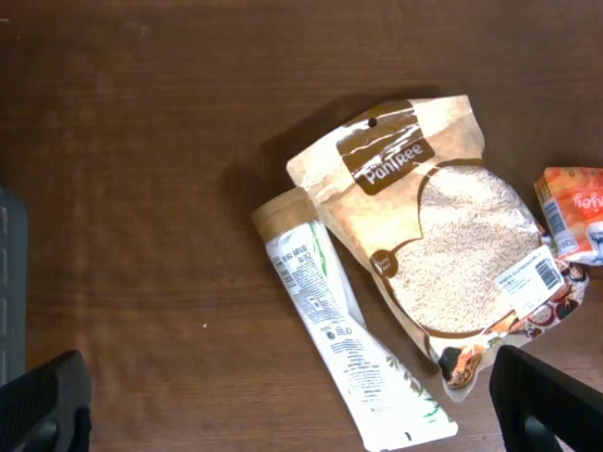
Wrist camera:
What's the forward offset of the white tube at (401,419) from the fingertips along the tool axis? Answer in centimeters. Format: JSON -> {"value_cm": 13.7}
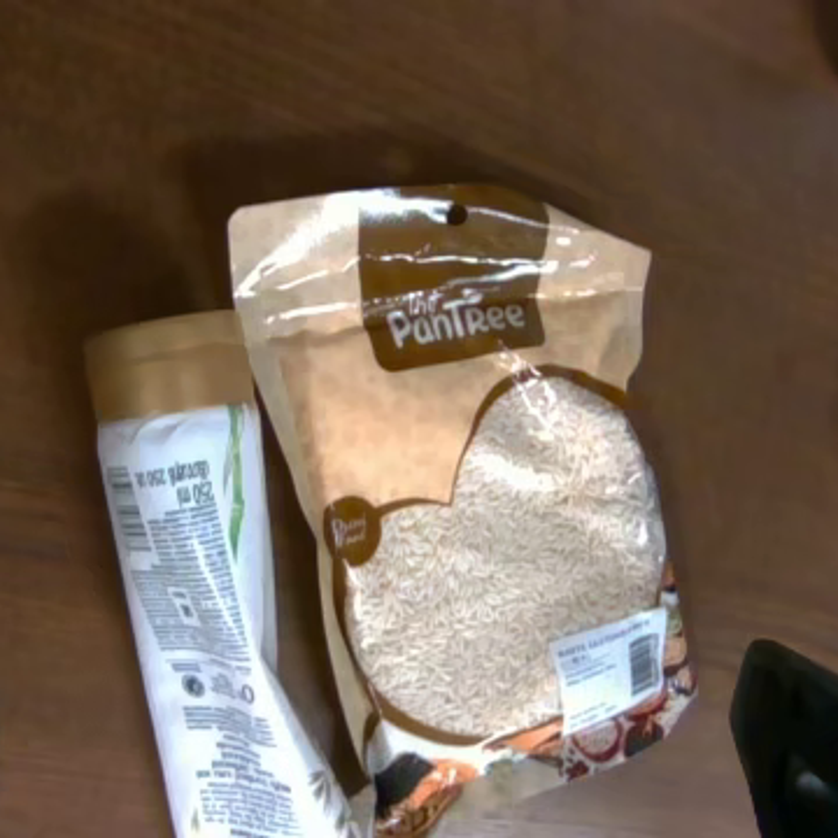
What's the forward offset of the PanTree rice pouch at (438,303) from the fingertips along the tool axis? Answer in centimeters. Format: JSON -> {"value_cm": 19.3}
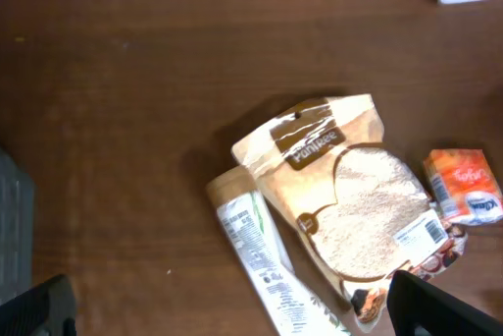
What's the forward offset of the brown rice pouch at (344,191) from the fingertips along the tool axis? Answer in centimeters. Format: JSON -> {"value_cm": 22.4}
